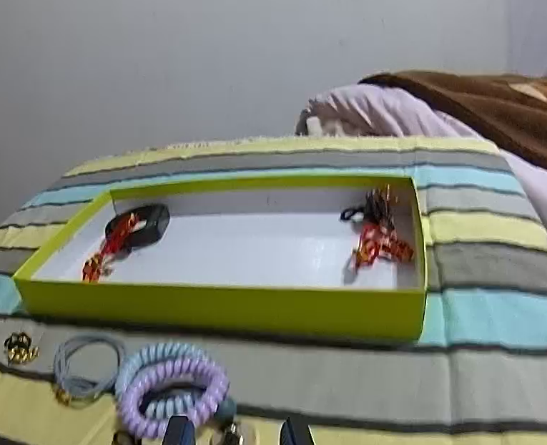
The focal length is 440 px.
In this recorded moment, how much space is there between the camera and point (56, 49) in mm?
1200

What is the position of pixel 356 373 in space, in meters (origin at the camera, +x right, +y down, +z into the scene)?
(0.043, 0.075, 0.213)

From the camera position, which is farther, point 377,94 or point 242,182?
point 377,94

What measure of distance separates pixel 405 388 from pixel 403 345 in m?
0.030

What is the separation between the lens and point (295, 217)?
36.5 centimetres

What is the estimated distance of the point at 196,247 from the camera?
344mm

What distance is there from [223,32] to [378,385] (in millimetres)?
1354

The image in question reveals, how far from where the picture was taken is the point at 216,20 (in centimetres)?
131.7

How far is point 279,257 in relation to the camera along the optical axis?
0.315m

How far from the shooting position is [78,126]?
4.340 feet

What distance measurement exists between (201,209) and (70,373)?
0.196m

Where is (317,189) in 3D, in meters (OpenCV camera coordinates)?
(0.037, -0.028, 0.364)

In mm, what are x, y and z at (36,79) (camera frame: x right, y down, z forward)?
(-730, -496, 1216)

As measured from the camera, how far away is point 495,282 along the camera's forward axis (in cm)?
25.7

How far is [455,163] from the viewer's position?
43.5 centimetres

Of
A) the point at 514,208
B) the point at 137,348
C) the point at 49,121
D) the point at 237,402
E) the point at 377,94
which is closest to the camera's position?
the point at 237,402

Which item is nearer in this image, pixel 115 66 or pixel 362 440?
pixel 362 440

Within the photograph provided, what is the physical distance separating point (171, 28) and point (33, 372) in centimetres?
128.3

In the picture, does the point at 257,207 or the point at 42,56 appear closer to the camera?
the point at 257,207

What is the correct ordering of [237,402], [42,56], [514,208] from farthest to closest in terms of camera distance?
1. [42,56]
2. [514,208]
3. [237,402]

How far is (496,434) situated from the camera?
0.539 feet

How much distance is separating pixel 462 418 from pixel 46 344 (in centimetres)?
26.1

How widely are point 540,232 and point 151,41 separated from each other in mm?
1279
